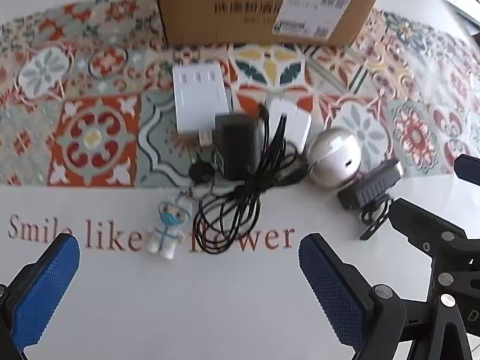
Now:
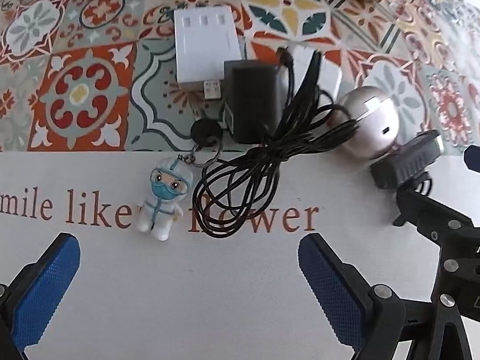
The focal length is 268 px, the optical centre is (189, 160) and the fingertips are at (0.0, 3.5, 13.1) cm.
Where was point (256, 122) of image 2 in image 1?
[240, 164]
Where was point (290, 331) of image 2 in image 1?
[278, 334]
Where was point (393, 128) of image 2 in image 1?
[355, 161]
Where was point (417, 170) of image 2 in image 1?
[378, 193]
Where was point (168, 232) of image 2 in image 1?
[173, 252]
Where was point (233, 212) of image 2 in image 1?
[224, 234]
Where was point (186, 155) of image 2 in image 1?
[185, 190]
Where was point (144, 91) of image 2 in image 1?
[149, 137]
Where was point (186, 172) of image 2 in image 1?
[186, 204]
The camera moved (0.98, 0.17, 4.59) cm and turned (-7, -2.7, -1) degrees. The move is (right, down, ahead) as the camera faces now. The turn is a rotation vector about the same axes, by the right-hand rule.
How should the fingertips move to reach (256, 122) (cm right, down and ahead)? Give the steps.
Same point in image 1: (240, 164)
Lens distortion: too large to triangulate
Depth ≈ 13.8 cm
Right of the camera ≈ 3.6 cm
Down from the camera ≈ -2.0 cm
From the fingertips = (right, down, depth) - fingertips = (3.6, -2.0, 13.8) - (0.0, 3.5, 13.1) = (3.6, -5.5, 0.7) cm
If I closed now, would that point be between the fingertips? no
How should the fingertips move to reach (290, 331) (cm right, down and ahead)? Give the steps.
Same point in image 1: (278, 334)
Lens distortion: significant, but it mostly cancels in the depth
With the camera's turn undone = (278, 334) rotated by (7, 2.7, 1) degrees = (283, 294)
Disparity in y = 294 - 331 = -37 px
Pixels from centre = 294 - 160 = 134 px
Depth = (focal length × move down - pixels from centre × move ahead) / disparity = (268 × 0.17 - 134 × 4.59) / (-37) = (45.56 - 615.06) / (-37) = -569.5 / (-37) = 15.4 cm
Right of the camera ≈ 7.3 cm
Down from the camera ≈ 12.3 cm
From the fingertips = (right, down, depth) - fingertips = (7.3, 12.3, 15.4) - (0.0, 3.5, 13.1) = (7.3, 8.8, 2.3) cm
If I closed now, would that point be between the fingertips? no
